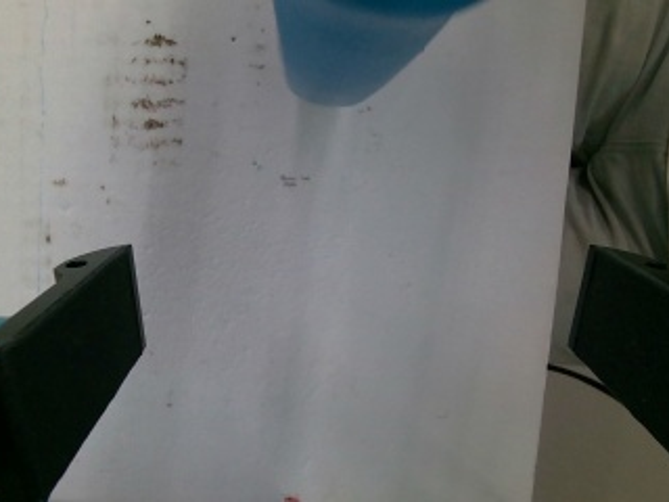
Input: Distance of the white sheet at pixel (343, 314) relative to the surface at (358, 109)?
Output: 0.117 m
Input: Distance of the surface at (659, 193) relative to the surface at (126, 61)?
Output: 0.409 m
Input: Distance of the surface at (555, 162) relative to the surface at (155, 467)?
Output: 0.292 m
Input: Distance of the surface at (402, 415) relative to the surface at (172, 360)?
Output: 0.137 m
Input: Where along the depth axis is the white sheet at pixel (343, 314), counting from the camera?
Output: 0.263 m
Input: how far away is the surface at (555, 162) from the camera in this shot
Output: 0.270 m
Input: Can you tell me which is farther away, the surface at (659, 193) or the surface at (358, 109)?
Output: the surface at (659, 193)
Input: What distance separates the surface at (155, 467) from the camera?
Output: 0.257 m
